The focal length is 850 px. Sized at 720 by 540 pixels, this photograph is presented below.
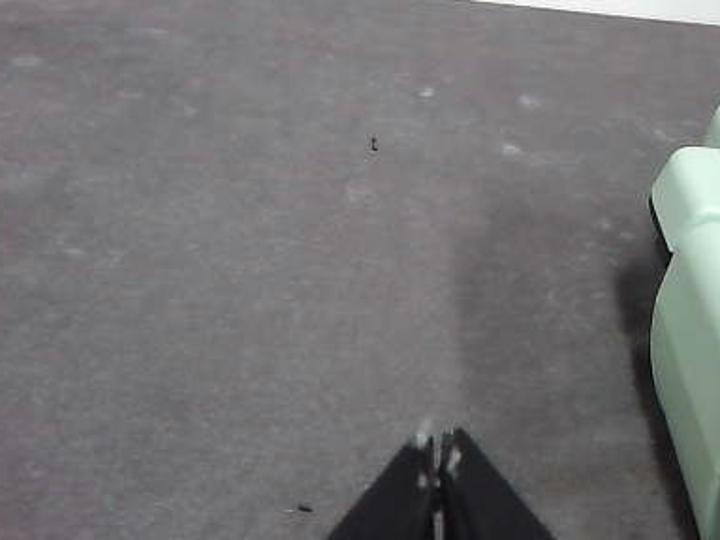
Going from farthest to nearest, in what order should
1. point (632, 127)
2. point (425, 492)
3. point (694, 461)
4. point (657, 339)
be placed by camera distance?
point (632, 127) > point (657, 339) > point (694, 461) > point (425, 492)

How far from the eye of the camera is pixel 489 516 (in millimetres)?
93

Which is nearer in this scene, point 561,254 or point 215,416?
point 215,416

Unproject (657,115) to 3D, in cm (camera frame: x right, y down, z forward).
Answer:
(18.5, -9.6, 51.6)

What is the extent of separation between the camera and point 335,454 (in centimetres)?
27.7

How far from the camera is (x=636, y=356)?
1.064 feet

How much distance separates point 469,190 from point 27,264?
20.2 cm

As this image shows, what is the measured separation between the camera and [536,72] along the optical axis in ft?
1.847

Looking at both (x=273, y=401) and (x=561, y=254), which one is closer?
(x=273, y=401)

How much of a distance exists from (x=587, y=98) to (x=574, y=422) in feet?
0.973

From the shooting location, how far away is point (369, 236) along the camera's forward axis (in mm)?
384

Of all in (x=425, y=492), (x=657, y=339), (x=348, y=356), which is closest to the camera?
(x=425, y=492)

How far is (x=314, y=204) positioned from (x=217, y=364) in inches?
4.63

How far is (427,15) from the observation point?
2.118ft

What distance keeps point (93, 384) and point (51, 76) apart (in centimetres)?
26.6

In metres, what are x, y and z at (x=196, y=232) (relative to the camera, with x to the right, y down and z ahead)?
(-0.071, -0.016, 0.379)

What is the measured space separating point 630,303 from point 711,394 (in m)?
0.125

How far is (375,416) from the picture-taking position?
0.957 feet

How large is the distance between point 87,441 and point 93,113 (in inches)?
9.41

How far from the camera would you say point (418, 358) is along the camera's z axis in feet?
1.042

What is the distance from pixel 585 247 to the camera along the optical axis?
38.7 centimetres

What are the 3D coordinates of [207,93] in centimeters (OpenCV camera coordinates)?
(-8.7, -10.1, 49.8)
